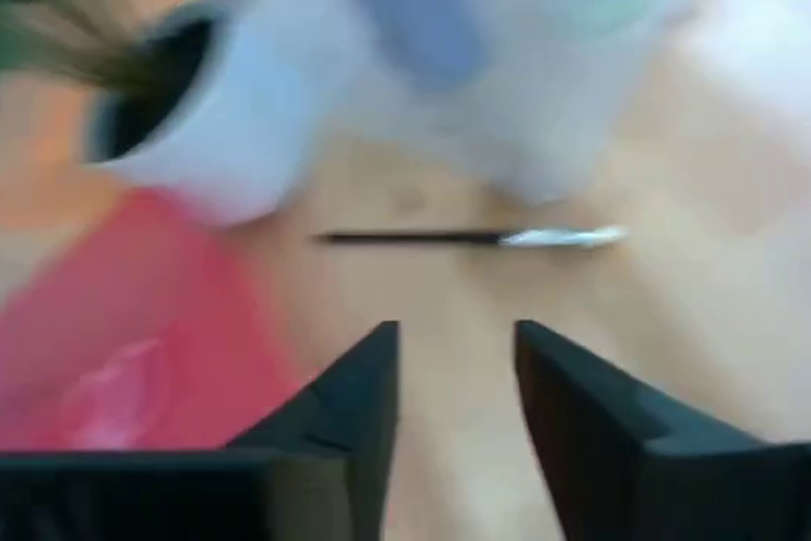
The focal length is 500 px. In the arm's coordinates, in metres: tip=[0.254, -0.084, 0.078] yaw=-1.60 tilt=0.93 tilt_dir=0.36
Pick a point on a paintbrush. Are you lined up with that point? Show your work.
Paintbrush: at (468, 237)
Where the gripper would land, going straight down: (560, 414)
Offset right in the image ≈ -0.031 m
Offset up in the image ≈ 0.080 m
Image right, in the arm's axes = (cos(yaw), sin(yaw)) = (cos(-1.60), sin(-1.60)) = (-0.029, -1.000)
Image up, in the arm's axes = (-sin(yaw), cos(yaw)) = (1.000, -0.029)
Move = offset right × image right + offset up × image up = -0.031 × (-0.029, -1.000) + 0.080 × (1.000, -0.029) = (0.081, 0.029) m
Target = tip + move = (0.254, -0.084) + (0.081, 0.029) = (0.335, -0.055) m
Distance to move = √(0.081² + 0.029²) = 0.086 m
Lined up (within 0.02 m)? 0.086 ≥ 0.02, so no
